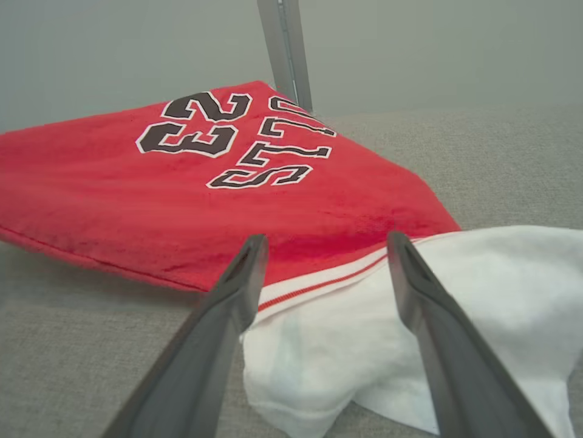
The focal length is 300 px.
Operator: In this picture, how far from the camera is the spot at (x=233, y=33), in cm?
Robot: 52.1
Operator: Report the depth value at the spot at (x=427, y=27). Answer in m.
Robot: 0.468
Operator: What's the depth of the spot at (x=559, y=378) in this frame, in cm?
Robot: 11.5
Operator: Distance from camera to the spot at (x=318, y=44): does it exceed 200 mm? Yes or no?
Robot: yes
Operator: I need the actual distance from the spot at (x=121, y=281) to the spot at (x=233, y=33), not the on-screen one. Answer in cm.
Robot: 48.5
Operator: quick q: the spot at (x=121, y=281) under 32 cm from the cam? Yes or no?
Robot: yes
